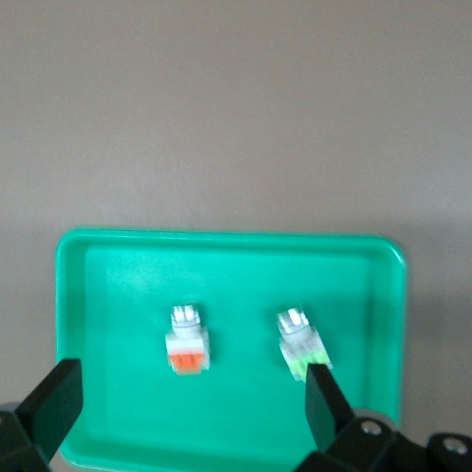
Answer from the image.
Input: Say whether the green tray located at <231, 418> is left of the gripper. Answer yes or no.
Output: no
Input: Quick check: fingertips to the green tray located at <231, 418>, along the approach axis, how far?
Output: 0.214 metres in the pointing direction.
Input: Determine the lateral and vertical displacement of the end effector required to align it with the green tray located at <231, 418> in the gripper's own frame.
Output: Move the gripper 0.023 metres to the right and 0.140 metres down.
